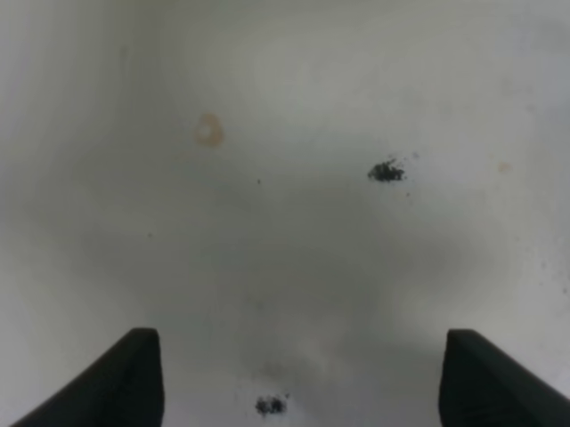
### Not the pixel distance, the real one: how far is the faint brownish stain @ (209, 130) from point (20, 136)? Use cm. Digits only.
7.6

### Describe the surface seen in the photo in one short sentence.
It is a plain, pale grey surface with scattered marks and specks.

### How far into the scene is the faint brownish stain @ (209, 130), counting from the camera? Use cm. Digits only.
19.0

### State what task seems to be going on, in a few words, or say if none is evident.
no clear task; the gripper is empty

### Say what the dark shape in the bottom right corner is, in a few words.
a black gripper finger

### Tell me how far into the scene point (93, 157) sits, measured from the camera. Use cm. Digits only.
20.0

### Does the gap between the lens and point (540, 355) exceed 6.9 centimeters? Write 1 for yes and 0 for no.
1

